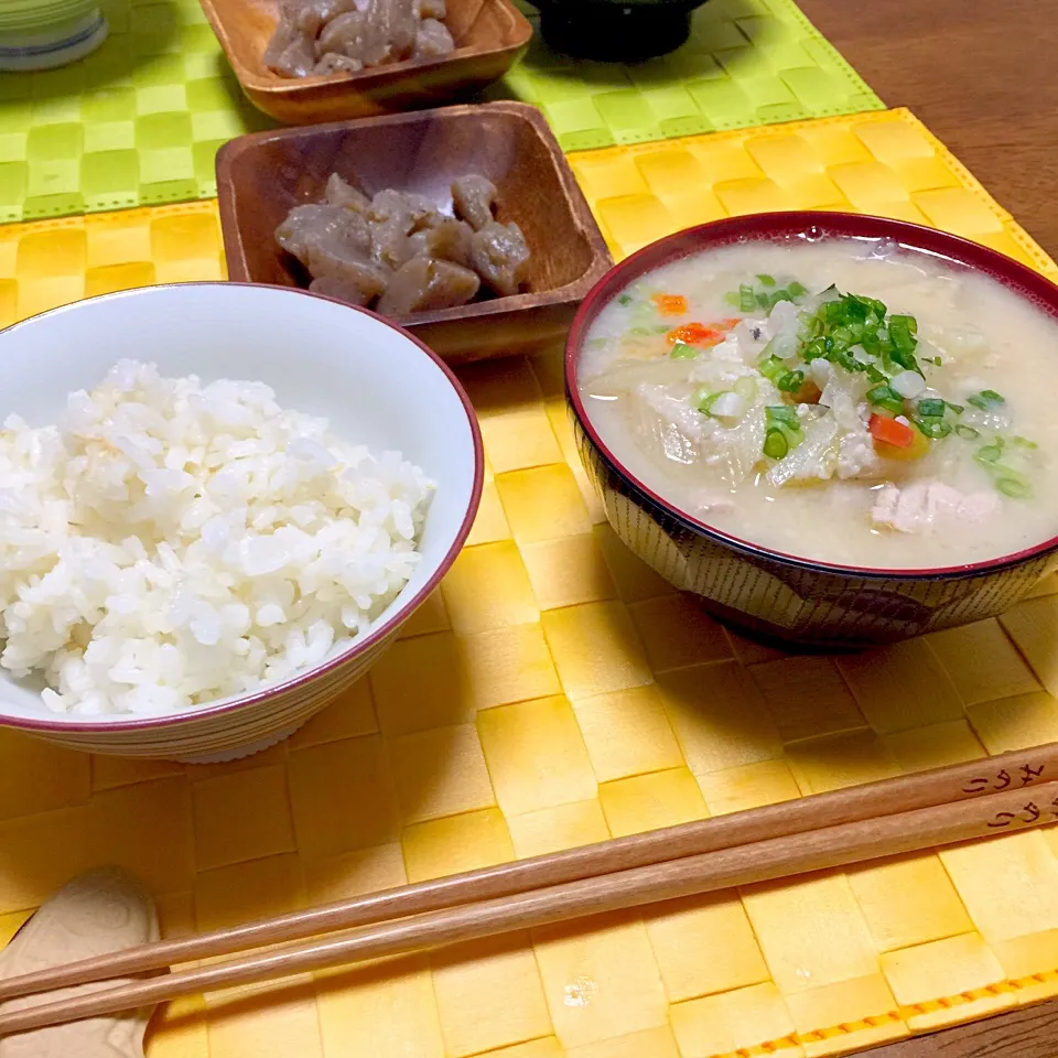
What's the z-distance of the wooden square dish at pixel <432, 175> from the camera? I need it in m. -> around 0.406 meters
